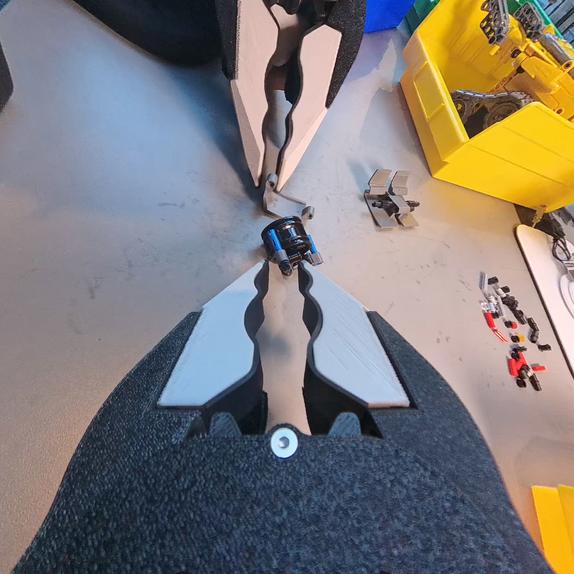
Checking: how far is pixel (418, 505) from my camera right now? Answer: 43 mm from the camera.
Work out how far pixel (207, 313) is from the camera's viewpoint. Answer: I'd say 94 mm.
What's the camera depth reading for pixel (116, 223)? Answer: Maybe 145 mm.
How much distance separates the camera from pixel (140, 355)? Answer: Roughly 127 mm.
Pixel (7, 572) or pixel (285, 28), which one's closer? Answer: Pixel (7, 572) is in front.
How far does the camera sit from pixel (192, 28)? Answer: It's about 203 mm away.
